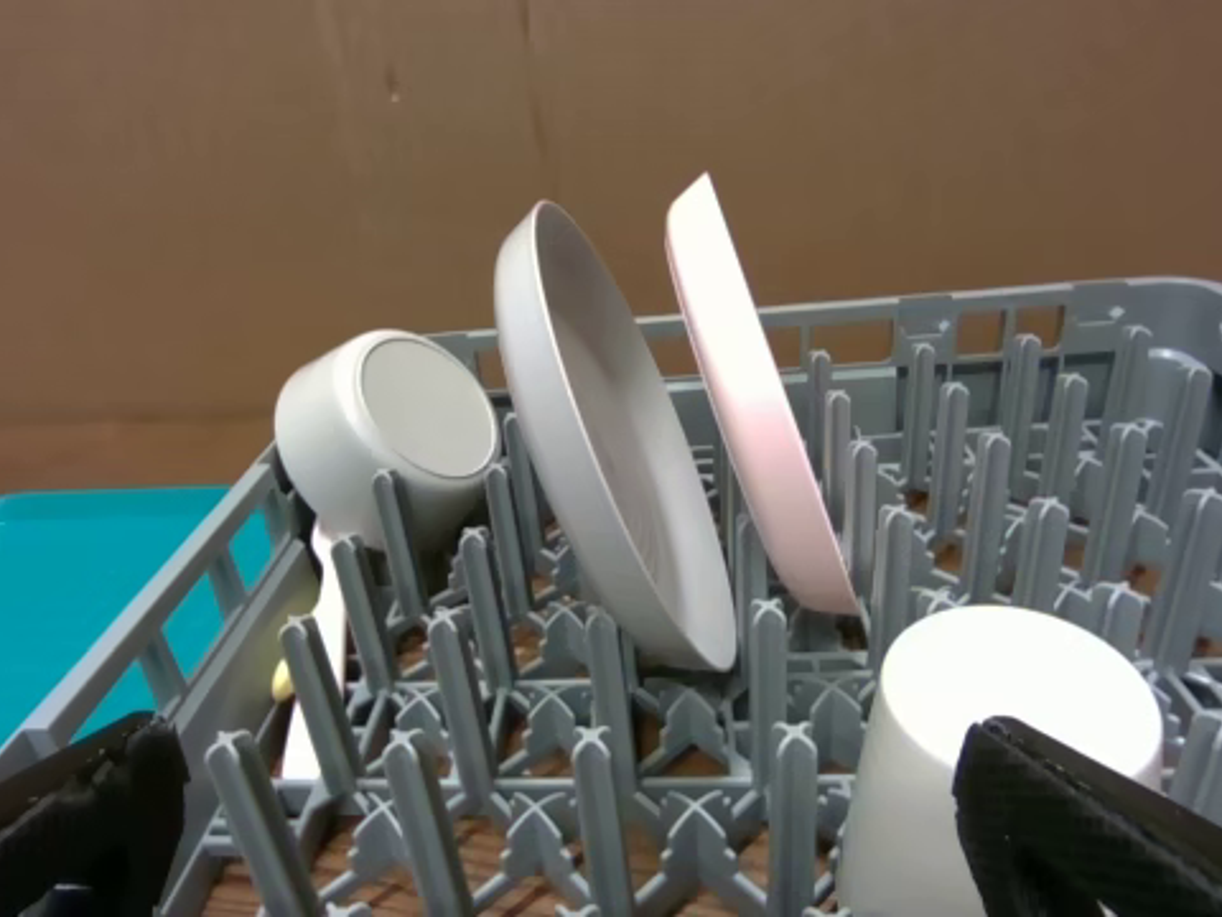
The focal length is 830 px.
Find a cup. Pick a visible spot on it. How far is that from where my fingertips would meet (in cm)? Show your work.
Where the fingertips would meet: pixel (565, 758), depth ≈ 9.5 cm
Cup: pixel (385, 406), depth ≈ 38.8 cm
Forward = object depth - fingertip depth = 38.8 - 9.5 = 29.3 cm
Right of the fingertips ≈ -8.5 cm
Down from the fingertips ≈ -5.8 cm
Distance = sqrt(forward^2 + right^2 + down^2) = sqrt(29.3^2 + (-8.5)^2 + (-5.8)^2) = 31.1 cm
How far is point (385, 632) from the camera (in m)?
0.362
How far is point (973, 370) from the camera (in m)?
0.480
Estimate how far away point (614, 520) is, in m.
0.240
